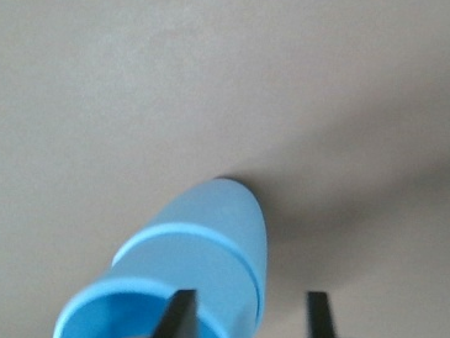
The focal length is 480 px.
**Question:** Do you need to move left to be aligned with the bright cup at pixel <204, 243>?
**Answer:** Yes

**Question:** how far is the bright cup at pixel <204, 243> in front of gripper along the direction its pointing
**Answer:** Approximately 5.3 cm

